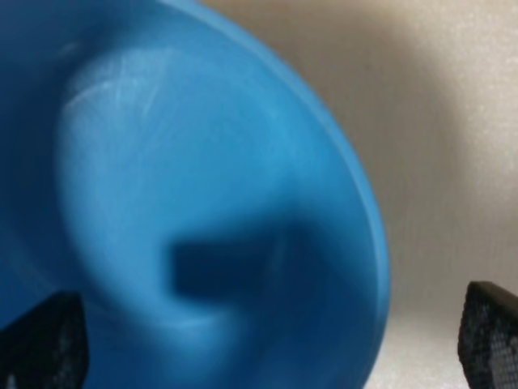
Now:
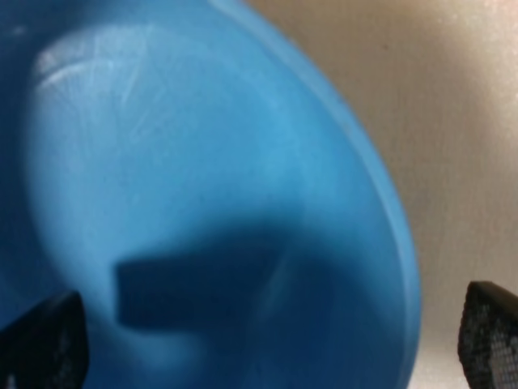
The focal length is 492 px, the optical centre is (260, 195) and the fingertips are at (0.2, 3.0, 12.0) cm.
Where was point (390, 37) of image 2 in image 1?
[372, 59]
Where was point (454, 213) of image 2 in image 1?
[430, 210]
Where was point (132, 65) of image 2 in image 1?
[151, 82]
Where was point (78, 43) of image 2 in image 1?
[108, 64]
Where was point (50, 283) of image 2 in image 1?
[76, 273]
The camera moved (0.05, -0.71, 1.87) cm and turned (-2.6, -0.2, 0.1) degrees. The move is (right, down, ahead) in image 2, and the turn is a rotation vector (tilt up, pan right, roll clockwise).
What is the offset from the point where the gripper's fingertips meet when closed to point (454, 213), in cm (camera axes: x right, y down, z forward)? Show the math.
Match in image 1: (430, 210)
Lens distortion: small
With the camera's turn undone = (430, 210) rotated by (2.6, 0.2, -0.1) degrees = (432, 187)
Disparity in y = 187 - 213 = -26 px
Pixels from centre = 187 - 195 = -8 px
Depth = (focal length * move down - pixels from centre * move ahead) / disparity = (492 * (-0.71) - (-8) * 1.87) / (-26) = (-349.32 - (-14.96)) / (-26) = -334.36 / (-26) = 12.9 cm
Right of the camera = (x - centre x) * depth / focal length = (454 - 260) * 12.9 / 492 = 5.1 cm
Down from the camera = (y - centre y) * depth / focal length = (213 - 195) * 12.9 / 492 = 0.5 cm
From the fingertips = (right, down, depth) - fingertips = (5.1, 0.5, 12.9) - (0.2, 3.0, 12.0) = (4.9, -2.5, 0.9) cm
Would the fingertips close on that exact spot? no
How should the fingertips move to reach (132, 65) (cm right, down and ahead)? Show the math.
Match in image 1: (151, 82)
Lens distortion: small
With the camera's turn undone = (151, 82) rotated by (2.6, 0.2, -0.1) degrees = (151, 59)
Disparity in x = 151 - 132 = 19 px
Pixels from centre = 151 - 260 = -109 px
Depth = (focal length * move right - pixels from centre * move ahead) / disparity = (492 * 0.05 - (-109) * 1.87) / 19 = (24.6 - (-203.83)) / 19 = 228.43 / 19 = 12.0 cm
Right of the camera = (x - centre x) * depth / focal length = (132 - 260) * 12.0 / 492 = -3.1 cm
Down from the camera = (y - centre y) * depth / focal length = (65 - 195) * 12.0 / 492 = -3.2 cm
From the fingertips = (right, down, depth) - fingertips = (-3.1, -3.2, 12.0) - (0.2, 3.0, 12.0) = (-3.3, -6.2, 0.0) cm
Would the fingertips close on that exact spot? no
